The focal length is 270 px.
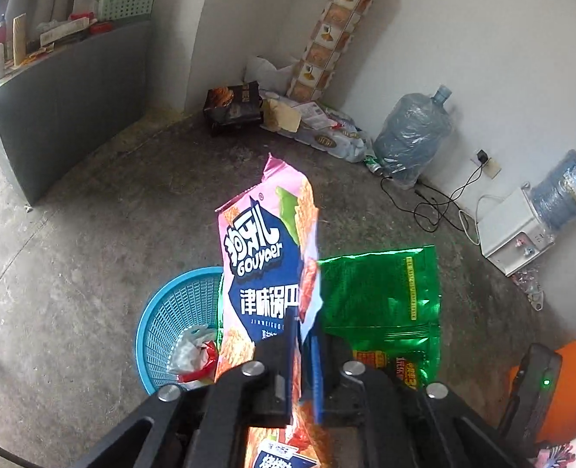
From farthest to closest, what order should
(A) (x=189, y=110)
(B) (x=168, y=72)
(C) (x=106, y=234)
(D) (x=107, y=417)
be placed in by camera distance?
(A) (x=189, y=110) → (B) (x=168, y=72) → (C) (x=106, y=234) → (D) (x=107, y=417)

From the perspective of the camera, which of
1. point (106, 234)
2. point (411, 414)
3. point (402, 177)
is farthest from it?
point (402, 177)

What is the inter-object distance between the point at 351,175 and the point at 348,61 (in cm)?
58.6

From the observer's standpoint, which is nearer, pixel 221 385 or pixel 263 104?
pixel 221 385

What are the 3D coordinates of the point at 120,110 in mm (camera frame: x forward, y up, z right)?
(723, 442, -586)

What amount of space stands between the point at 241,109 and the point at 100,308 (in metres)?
0.736

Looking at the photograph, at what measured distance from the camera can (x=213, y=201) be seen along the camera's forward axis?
734 millimetres

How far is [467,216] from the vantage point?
1.235m

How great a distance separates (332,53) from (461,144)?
74.4cm

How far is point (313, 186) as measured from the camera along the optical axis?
35.78 inches

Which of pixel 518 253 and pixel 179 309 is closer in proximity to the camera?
pixel 179 309

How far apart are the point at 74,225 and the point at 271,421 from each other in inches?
29.67

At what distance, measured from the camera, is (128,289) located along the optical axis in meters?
0.519

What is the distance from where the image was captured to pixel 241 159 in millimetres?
875

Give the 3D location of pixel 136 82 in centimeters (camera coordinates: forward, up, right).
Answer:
(71.3, 54.3, -53.4)

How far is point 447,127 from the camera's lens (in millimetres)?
873

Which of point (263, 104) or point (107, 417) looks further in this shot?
point (263, 104)

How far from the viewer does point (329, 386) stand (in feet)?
0.225

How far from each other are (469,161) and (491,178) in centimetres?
16.2

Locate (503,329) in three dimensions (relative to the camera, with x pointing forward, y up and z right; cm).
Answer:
(84.8, -41.1, 97.0)

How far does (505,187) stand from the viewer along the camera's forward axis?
1048 millimetres

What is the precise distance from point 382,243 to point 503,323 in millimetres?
765

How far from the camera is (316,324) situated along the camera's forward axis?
102mm
